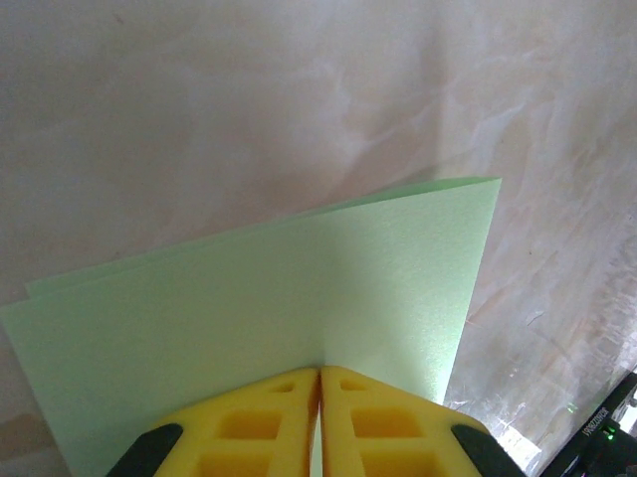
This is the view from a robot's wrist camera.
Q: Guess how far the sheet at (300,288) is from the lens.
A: 3.0 inches
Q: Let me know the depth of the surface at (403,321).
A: 4.0 inches
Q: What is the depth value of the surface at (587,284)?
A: 7.7 inches
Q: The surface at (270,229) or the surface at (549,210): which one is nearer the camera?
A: The surface at (270,229)
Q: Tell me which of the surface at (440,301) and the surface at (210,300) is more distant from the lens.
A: The surface at (440,301)
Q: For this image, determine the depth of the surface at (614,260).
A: 8.3 inches
